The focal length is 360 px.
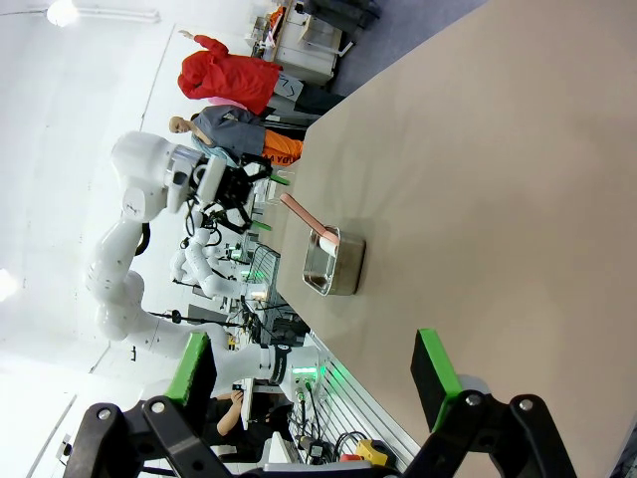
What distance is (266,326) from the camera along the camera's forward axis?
2159 mm

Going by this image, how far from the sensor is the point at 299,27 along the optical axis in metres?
3.681

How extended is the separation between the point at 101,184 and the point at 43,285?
5.017ft

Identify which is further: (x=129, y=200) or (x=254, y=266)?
(x=254, y=266)

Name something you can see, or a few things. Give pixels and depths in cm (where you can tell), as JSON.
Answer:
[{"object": "pan", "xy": [333, 263]}, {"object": "bare bench", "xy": [498, 169], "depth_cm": 36.1}]

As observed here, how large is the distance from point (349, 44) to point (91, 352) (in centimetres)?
503.2

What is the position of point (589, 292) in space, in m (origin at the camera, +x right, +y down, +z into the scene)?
(0.218, 0.038, 0.233)

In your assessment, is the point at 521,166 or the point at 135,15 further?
the point at 135,15

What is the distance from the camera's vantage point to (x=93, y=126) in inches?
144.01

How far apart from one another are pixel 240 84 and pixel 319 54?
1.390 m

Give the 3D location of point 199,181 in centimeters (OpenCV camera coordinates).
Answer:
(-20.1, -10.5, 57.6)

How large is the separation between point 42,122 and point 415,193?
15.814 feet

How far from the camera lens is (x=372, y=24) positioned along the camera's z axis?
3.209 metres

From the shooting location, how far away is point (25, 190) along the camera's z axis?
134.04 inches

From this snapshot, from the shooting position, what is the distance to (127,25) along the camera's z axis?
3597 millimetres

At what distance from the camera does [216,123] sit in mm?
3053

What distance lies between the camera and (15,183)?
333.0cm
